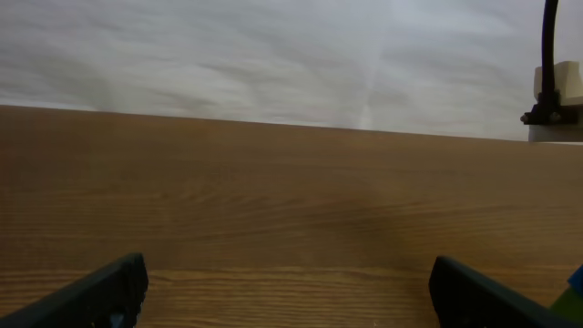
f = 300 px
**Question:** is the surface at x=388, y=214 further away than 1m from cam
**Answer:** No

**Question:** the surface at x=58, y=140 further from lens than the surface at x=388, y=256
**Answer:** Yes

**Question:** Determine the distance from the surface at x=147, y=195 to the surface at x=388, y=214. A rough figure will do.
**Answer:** 0.33m

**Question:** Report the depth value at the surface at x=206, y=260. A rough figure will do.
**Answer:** 0.31m

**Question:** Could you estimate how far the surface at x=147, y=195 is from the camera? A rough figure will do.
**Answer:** 0.39m

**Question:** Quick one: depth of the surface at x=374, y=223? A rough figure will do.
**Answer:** 0.39m

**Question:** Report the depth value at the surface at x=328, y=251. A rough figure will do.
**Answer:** 0.34m

